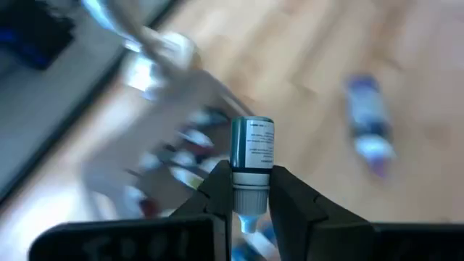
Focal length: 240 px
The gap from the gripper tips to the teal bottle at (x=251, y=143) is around 2.0 cm.
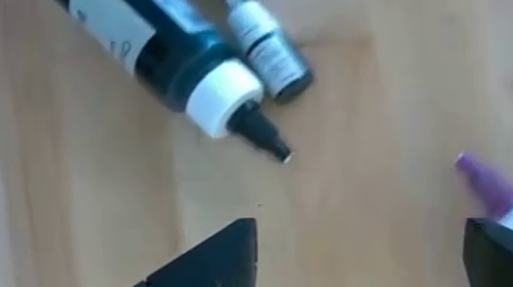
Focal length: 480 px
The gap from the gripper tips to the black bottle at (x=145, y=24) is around 12.0 cm.
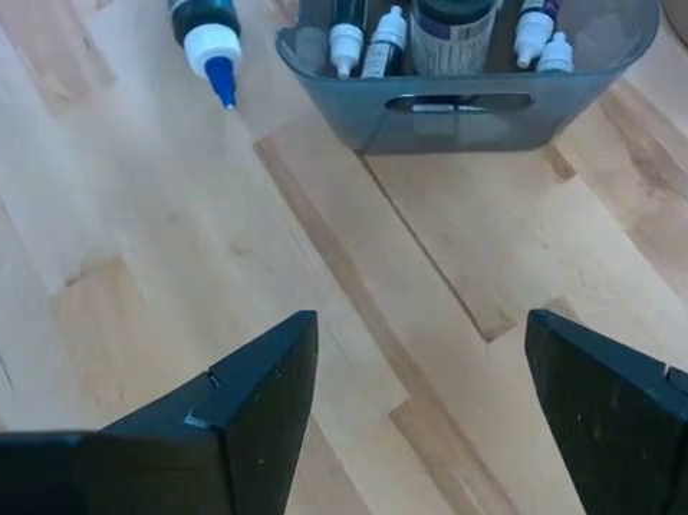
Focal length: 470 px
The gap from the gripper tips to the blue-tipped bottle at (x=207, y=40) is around 20.5 cm.
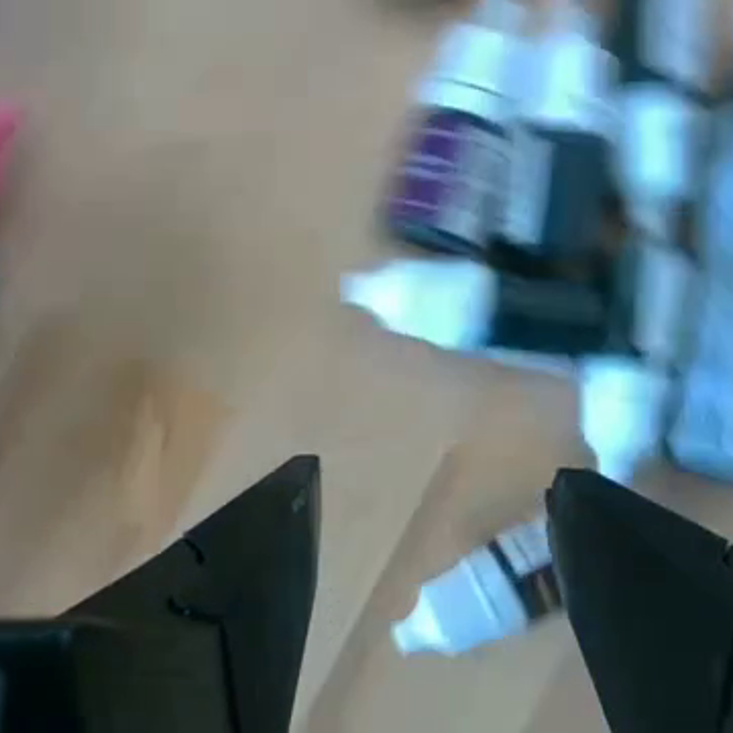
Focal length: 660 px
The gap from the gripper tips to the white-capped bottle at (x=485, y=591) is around 3.6 cm.
